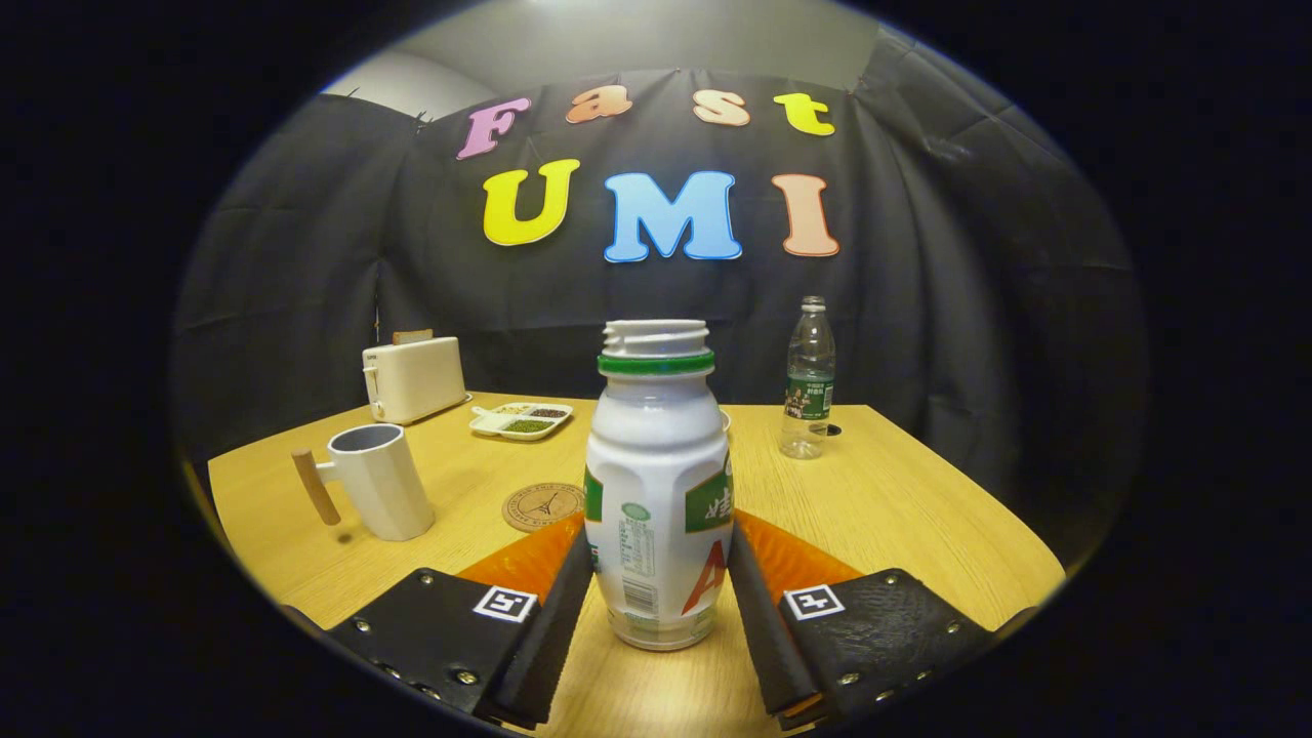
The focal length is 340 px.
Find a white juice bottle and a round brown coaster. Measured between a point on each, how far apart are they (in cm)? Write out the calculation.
White juice bottle: pixel (656, 482), depth ≈ 9.7 cm
Round brown coaster: pixel (542, 506), depth ≈ 26.7 cm
Difference across the image ≈ 14.1 cm
Depth difference = 26.7 - 9.7 = 17.0 cm
Straight-line distance = √(difference across the image² + depth difference²) = √(14.1² + 17.0²) = 22.1 cm
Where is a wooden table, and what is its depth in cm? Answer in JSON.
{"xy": [902, 513], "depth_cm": 24.0}
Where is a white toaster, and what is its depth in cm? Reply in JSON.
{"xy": [415, 377], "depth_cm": 55.1}
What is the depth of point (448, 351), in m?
0.66
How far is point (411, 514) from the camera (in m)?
0.20
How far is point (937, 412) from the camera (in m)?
0.62
